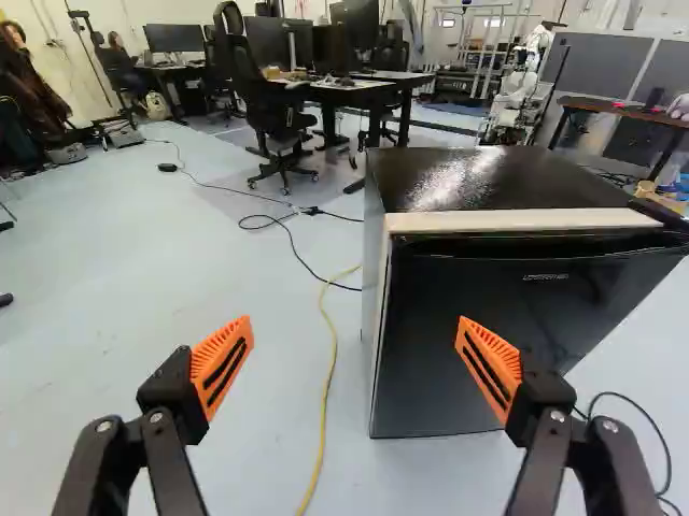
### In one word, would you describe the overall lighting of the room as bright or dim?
Bright

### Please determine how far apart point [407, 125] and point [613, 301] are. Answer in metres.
around 2.51 metres

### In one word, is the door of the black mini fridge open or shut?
Shut

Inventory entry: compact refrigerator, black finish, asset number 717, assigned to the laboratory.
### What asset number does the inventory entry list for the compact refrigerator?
The inventory entry lists asset number 717.

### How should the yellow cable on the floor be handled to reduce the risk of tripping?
It should be coiled neatly or secured along a wall, away from the walking path.

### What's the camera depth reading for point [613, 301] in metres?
around 0.43 metres

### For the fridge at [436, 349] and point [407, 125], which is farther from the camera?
point [407, 125]

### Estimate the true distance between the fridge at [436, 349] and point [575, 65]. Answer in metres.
around 3.39 metres

